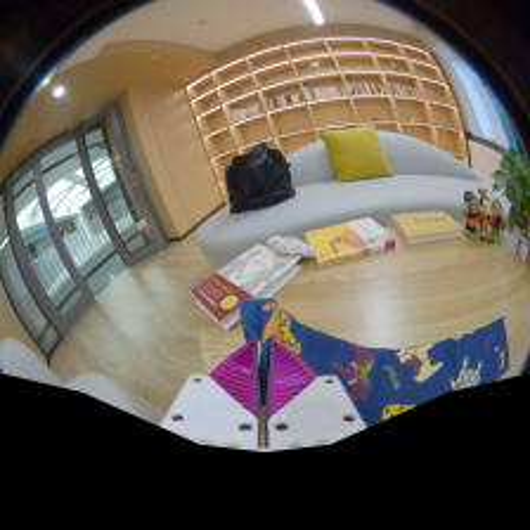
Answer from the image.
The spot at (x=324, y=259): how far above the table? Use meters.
~0.019 m
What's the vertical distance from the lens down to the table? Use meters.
~0.270 m
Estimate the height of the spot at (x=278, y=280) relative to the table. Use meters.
~0.020 m
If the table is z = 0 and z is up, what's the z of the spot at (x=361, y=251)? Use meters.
~0.017 m
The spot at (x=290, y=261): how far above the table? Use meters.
~0.040 m
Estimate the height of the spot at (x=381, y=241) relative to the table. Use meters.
~0.022 m
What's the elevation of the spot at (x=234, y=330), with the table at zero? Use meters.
~0.000 m
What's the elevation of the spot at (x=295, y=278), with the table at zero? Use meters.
~0.000 m
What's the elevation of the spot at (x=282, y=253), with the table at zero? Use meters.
~0.046 m
